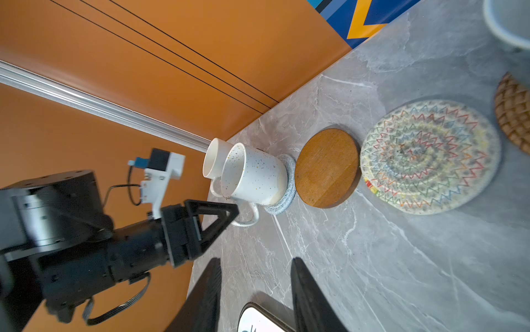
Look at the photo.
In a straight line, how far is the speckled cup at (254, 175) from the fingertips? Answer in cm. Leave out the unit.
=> 18.9
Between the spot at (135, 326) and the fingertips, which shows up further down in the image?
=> the spot at (135, 326)
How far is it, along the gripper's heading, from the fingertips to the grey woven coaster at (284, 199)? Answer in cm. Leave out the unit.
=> 20.0
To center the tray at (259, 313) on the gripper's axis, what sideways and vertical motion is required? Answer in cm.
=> 0.3 right, 23.6 down
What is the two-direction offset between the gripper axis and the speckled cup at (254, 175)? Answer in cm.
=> 0.3 left, 5.7 down
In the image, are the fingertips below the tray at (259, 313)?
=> no
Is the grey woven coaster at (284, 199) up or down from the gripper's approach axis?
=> down
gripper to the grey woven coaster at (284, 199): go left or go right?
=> right
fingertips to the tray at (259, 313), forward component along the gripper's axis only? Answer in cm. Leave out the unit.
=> 9.4
